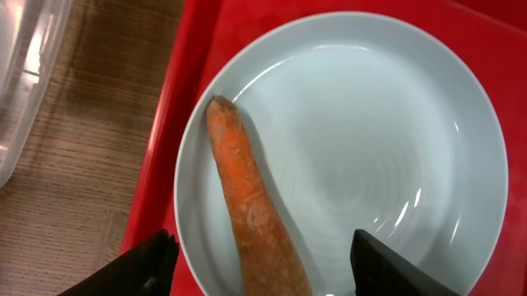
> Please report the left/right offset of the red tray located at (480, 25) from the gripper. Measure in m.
0.143 meters to the right
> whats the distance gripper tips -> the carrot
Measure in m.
0.042 meters
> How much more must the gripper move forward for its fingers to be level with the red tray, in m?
0.121 meters
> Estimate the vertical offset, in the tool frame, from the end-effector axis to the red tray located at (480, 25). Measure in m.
0.068 meters up
